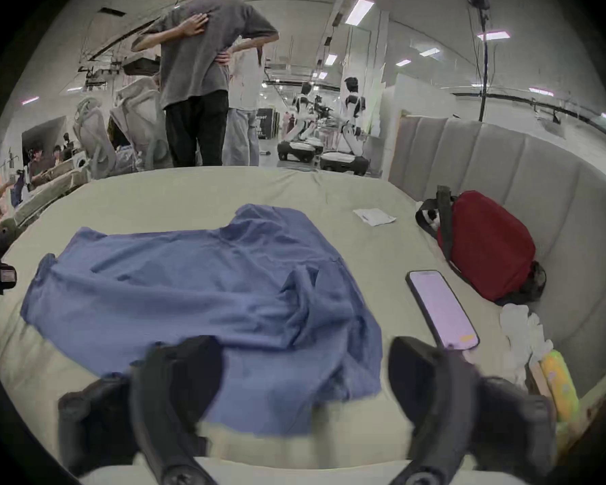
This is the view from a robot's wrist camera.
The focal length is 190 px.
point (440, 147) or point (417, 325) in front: Point (417, 325).
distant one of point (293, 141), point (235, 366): Point (293, 141).
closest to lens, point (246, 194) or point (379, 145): Point (246, 194).
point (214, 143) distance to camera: 34.7 inches.
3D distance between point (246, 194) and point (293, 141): 132.9 inches.
